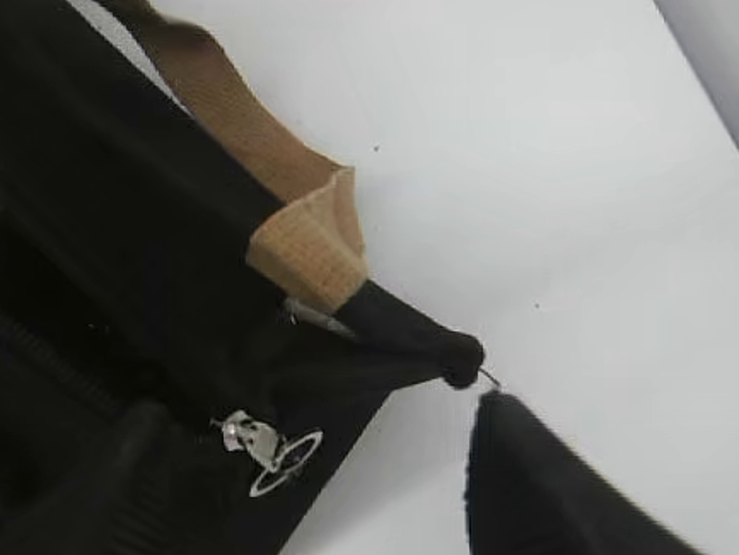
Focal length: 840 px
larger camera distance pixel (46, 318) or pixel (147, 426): pixel (46, 318)
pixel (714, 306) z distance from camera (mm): 387
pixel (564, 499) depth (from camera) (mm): 90
